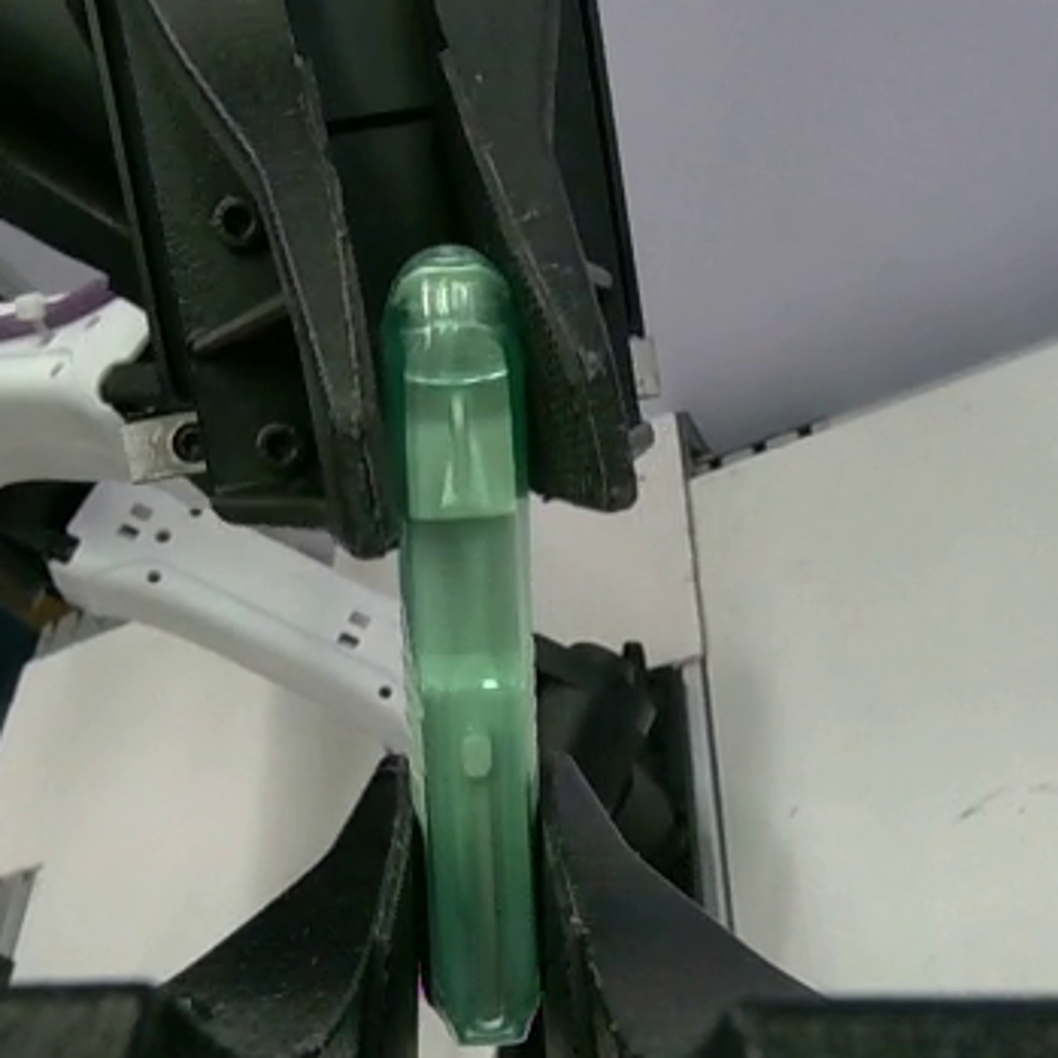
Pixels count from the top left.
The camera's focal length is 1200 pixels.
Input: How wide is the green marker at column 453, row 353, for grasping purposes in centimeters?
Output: about 1.2 centimeters
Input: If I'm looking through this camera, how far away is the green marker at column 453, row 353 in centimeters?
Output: about 10.9 centimeters
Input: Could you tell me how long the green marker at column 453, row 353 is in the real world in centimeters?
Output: about 7.8 centimeters
